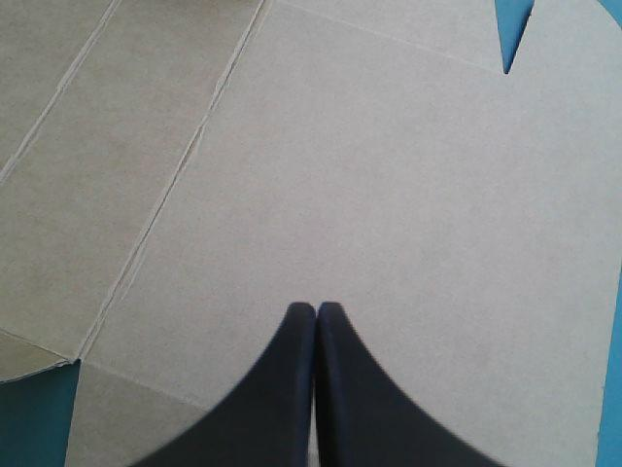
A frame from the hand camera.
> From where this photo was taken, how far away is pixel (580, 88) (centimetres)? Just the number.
34.5
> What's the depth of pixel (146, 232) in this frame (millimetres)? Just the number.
289
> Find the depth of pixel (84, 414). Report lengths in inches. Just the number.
10.0
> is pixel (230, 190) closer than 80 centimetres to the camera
Yes.
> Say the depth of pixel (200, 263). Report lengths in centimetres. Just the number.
28.5
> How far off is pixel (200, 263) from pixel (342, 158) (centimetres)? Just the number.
11.2
